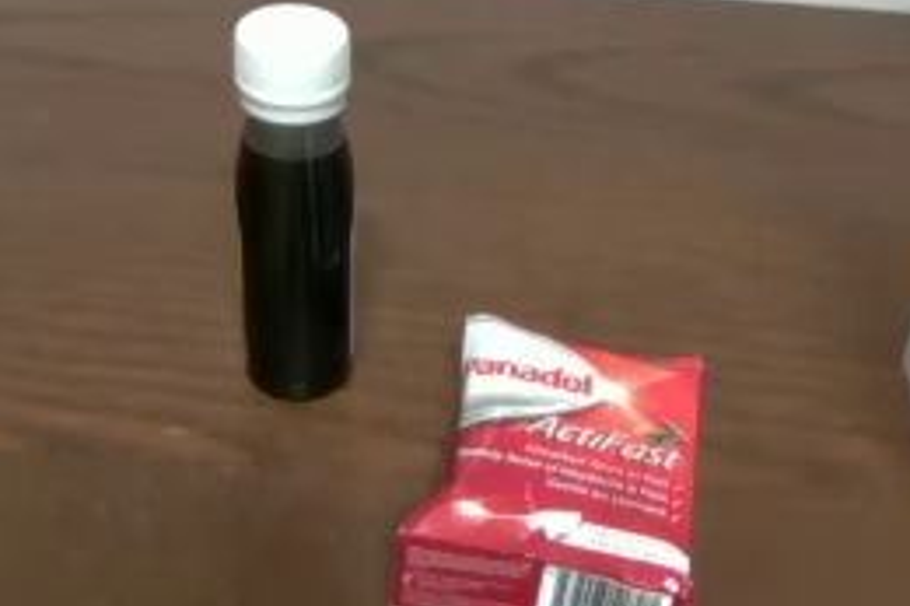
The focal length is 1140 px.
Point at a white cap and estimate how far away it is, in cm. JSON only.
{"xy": [292, 40], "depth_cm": 28.4}
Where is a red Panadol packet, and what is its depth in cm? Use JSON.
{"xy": [547, 548], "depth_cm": 26.6}
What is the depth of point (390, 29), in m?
0.55
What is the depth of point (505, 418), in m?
0.29
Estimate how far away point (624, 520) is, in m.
0.27
